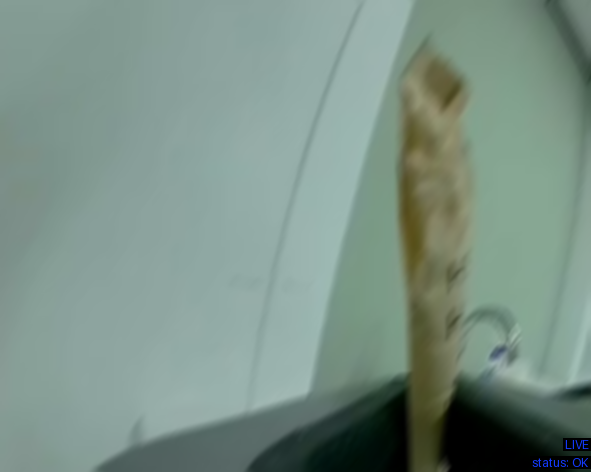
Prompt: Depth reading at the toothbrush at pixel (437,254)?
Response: About 7.4 cm

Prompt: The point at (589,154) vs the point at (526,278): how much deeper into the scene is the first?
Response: About 15.7 cm

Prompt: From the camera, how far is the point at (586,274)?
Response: About 106.7 cm

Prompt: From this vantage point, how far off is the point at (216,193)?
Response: About 39.1 cm

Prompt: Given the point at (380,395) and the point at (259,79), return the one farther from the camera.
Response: The point at (259,79)

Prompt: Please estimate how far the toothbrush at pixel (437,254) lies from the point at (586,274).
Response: About 172.5 cm

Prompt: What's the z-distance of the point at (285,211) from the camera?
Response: About 42.6 cm

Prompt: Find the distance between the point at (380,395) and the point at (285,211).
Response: About 34.7 cm

